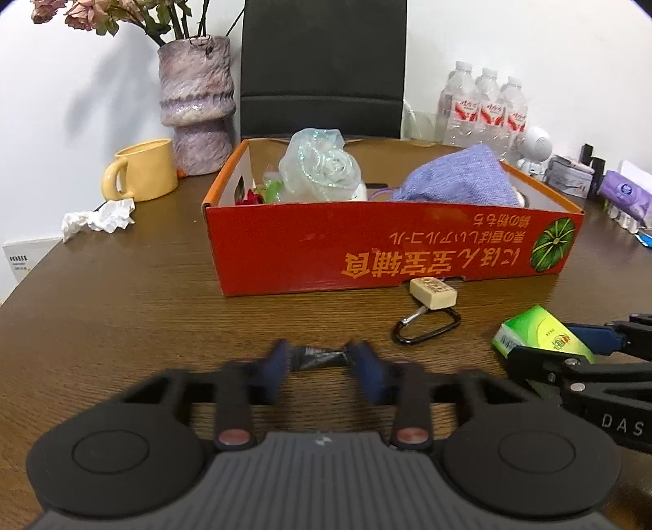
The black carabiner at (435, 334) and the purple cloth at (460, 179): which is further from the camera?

The purple cloth.

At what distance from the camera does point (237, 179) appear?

I'd say 27.6 centimeters.

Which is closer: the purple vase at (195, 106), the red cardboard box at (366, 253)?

The red cardboard box is in front.

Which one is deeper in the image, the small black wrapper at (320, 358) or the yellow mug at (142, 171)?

Looks like the yellow mug.

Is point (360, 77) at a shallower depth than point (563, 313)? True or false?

false

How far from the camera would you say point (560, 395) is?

11.1 centimeters, roughly.

